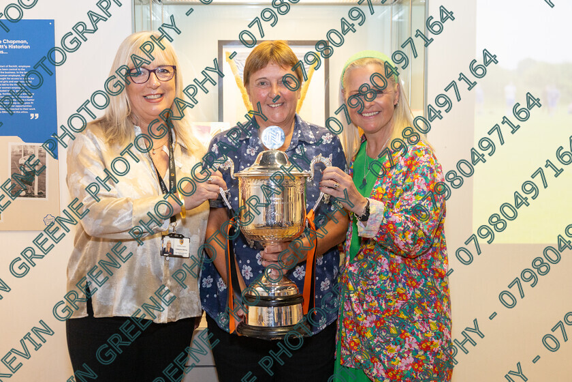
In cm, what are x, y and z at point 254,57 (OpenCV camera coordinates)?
(-13, -53, 187)

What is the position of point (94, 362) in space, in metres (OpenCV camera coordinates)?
(-0.72, 0.64, 1.76)

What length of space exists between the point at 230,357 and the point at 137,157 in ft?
2.92

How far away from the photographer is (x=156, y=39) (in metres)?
1.80

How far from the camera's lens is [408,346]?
70.1 inches

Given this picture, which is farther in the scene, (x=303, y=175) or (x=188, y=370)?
(x=188, y=370)

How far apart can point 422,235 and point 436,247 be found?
0.63ft

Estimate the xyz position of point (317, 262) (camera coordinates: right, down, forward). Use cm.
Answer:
(13, 30, 200)

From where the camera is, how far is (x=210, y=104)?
255cm

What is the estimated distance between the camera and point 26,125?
8.36ft

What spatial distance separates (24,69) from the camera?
2527 millimetres

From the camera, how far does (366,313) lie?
5.99 feet

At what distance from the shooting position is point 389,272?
5.95ft

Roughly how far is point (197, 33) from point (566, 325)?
2731 millimetres

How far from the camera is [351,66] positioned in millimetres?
1885

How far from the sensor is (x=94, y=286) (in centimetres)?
179

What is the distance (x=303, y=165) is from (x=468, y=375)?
179cm

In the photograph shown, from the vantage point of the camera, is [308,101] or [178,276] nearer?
[178,276]

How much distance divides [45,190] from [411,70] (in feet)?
7.09

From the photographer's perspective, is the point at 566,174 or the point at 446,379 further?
the point at 566,174

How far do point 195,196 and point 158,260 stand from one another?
1.04ft
